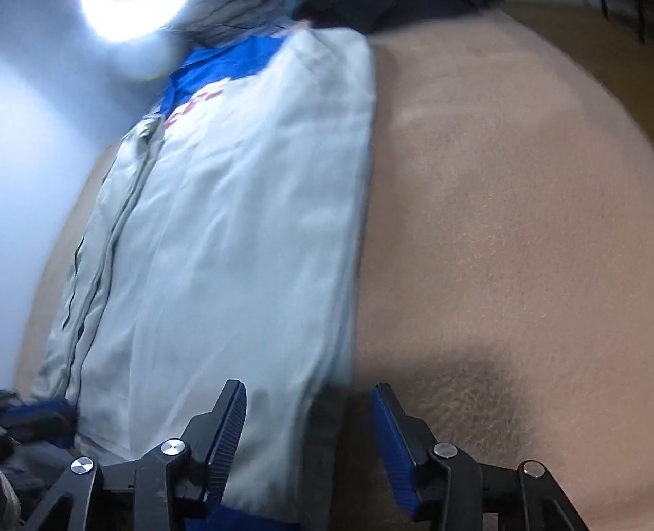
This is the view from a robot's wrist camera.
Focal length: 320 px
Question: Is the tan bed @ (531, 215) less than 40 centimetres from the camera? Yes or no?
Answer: Yes.

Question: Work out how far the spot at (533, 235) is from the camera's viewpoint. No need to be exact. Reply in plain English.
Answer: 17 centimetres.

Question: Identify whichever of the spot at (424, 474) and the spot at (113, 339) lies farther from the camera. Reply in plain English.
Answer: The spot at (113, 339), I'd say.

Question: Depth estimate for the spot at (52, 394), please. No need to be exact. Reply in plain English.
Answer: It's roughly 22 centimetres from the lens.

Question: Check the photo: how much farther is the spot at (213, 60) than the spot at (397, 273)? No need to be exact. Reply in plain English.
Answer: The gap is 34 centimetres.

